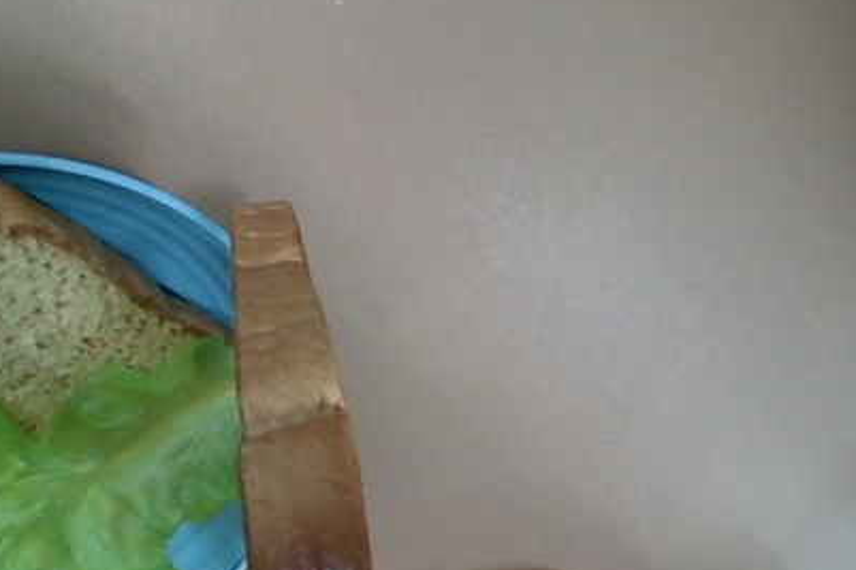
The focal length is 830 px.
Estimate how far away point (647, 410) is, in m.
0.413
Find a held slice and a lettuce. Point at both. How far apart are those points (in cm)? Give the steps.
Held slice: at (302, 457), depth ≈ 12.3 cm
Lettuce: at (22, 532), depth ≈ 26.7 cm
Gap across the image ≈ 11.2 cm
Depth gap = 26.7 − 12.3 = 14.4 cm
Distance = √(gap across the image² + depth gap²) = √(11.2² + 14.4²) = 18.2 cm
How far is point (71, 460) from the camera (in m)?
0.257
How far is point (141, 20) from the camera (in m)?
0.245
